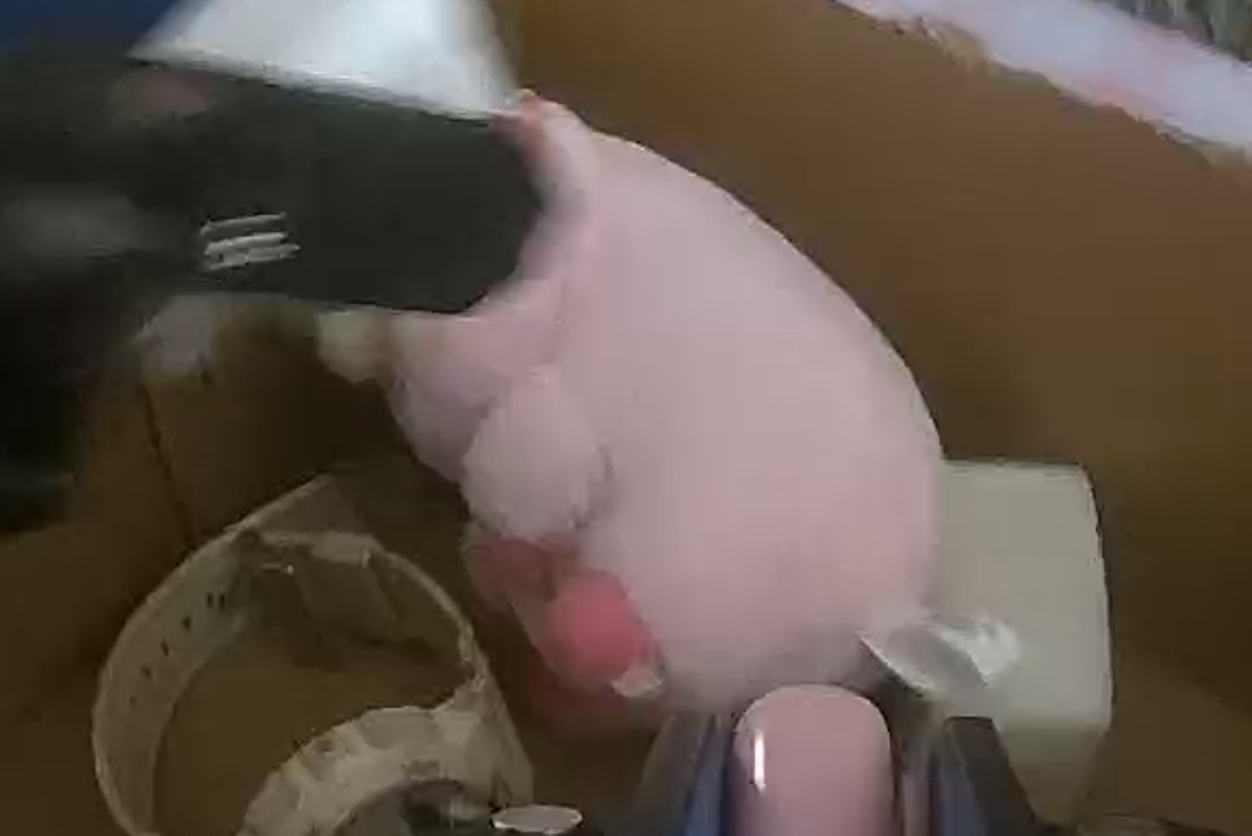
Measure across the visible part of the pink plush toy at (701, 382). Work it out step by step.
Real size ≈ 6.3 cm
Edges: (473, 523), (843, 295)
Size in the image = √((843 − 473)² + (523 − 295)²) = 435 px
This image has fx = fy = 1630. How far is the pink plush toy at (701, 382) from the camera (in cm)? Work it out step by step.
Distance from the camera = focal length × real size / size in the image = 1630 × 6.3 / 435 = 23.6 cm
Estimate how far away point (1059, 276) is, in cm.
24.9
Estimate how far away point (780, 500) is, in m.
0.220
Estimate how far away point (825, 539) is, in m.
0.220
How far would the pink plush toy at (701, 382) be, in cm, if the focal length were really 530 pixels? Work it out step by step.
Distance from the camera = focal length × real size / size in the image = 530 × 6.3 / 435 = 7.7 cm
